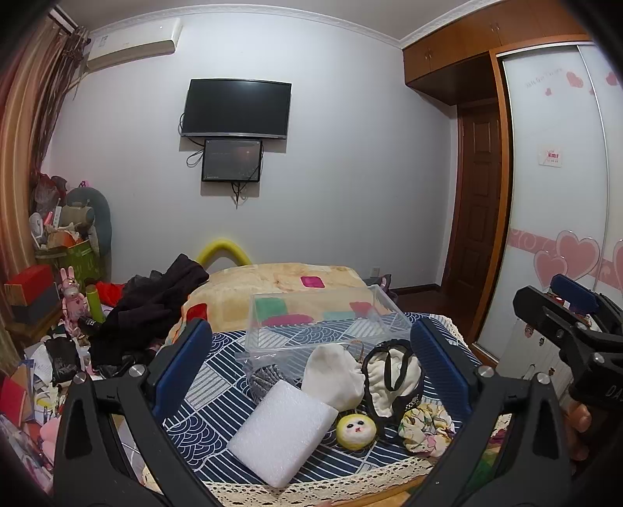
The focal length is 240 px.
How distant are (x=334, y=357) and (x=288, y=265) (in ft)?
2.704

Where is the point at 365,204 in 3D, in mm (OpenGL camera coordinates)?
(424, 384, -1872)

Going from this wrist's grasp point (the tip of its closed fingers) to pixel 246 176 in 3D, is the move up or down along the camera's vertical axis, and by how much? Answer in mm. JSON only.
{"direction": "up", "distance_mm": 530}

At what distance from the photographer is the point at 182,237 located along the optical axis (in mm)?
1510

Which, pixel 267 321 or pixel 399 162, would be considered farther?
pixel 399 162

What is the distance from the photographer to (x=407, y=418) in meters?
0.227

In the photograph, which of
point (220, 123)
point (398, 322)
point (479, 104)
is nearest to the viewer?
point (398, 322)

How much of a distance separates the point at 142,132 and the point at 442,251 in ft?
9.537

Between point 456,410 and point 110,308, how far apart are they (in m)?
1.171

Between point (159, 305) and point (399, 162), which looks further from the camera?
point (399, 162)

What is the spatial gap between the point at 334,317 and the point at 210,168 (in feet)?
4.396

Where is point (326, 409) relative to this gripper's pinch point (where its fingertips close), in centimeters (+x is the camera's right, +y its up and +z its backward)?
(1.5, -13.0, -8.2)

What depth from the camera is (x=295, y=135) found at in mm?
1568

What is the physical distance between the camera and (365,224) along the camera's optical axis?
6.307 feet

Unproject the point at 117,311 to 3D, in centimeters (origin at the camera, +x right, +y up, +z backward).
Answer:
(-71.5, -21.7, -64.3)

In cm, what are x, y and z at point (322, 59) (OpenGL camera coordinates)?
(8.1, 152.5, -144.5)

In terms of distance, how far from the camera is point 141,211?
136.3 centimetres

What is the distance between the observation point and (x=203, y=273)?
2.946 ft

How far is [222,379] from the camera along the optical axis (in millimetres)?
319

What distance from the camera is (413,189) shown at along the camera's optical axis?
198.4cm

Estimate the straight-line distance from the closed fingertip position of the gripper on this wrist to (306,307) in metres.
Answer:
0.340

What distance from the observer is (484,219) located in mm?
1725

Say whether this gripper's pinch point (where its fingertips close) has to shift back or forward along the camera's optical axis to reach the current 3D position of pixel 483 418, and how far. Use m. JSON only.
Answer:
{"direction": "back", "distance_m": 0.088}

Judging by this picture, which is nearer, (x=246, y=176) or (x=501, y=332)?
(x=501, y=332)

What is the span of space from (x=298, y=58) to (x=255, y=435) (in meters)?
2.058

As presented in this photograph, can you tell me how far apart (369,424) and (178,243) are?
1.660 meters

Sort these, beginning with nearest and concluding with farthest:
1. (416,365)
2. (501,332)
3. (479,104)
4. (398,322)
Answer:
(416,365)
(398,322)
(501,332)
(479,104)
